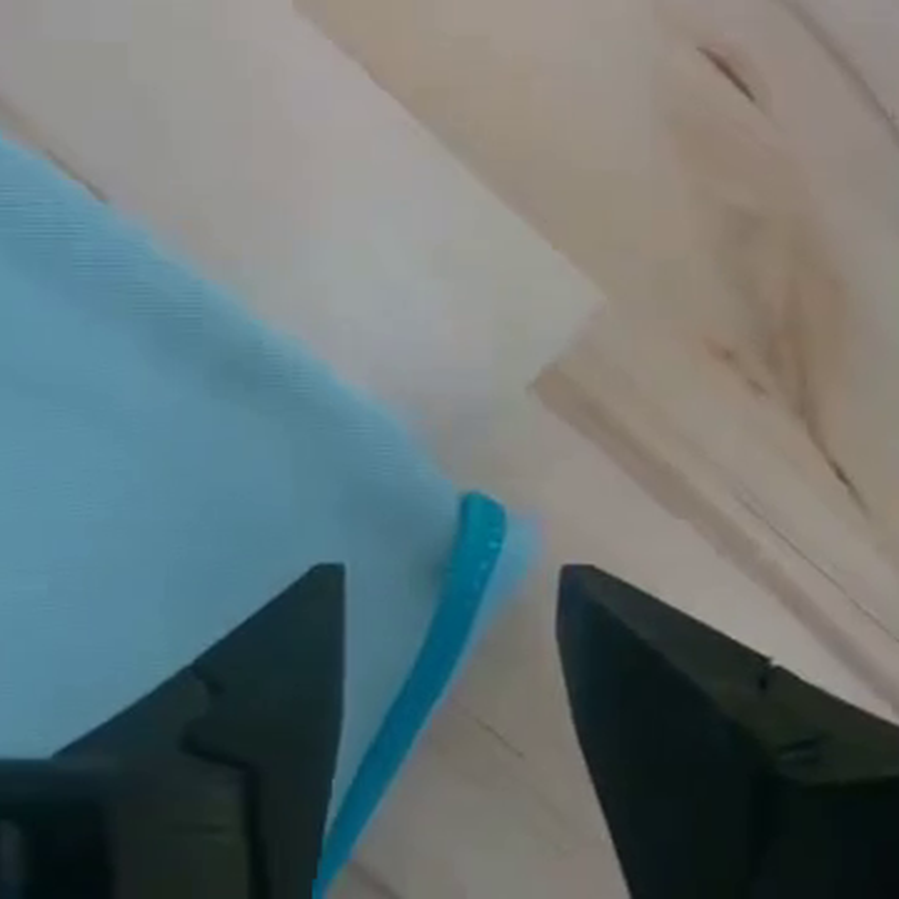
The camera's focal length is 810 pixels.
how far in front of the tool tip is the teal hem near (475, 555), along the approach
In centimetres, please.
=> 2.0 cm.
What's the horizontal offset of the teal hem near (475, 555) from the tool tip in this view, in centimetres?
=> 0.6 cm to the right.
